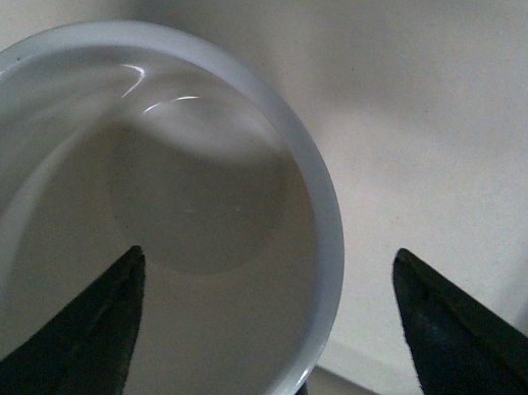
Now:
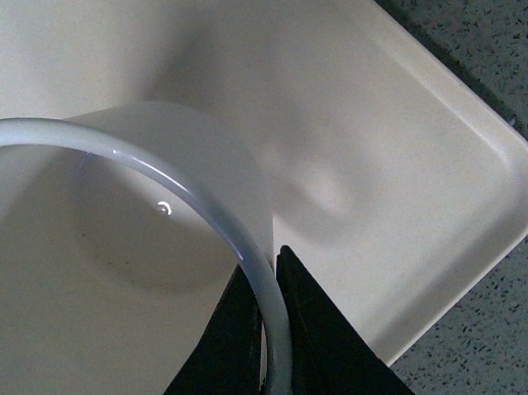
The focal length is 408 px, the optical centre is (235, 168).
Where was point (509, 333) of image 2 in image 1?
out of view
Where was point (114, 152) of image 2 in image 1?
moved
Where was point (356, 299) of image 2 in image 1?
[523, 182]
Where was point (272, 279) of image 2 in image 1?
on the gripper
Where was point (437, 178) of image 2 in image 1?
out of view
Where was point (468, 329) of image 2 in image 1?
out of view
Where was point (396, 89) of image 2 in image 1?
out of view
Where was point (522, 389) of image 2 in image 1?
out of view
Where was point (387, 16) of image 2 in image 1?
out of view
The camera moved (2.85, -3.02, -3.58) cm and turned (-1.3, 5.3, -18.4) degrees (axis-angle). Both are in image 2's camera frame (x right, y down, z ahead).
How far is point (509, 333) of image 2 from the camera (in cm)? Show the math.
Same point in image 1: out of view, so can't triangulate
Depth by eye ≈ 19.3 cm
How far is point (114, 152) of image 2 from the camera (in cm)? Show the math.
Same point in image 1: it moved, so can't triangulate
Depth by eye ≈ 6.8 cm
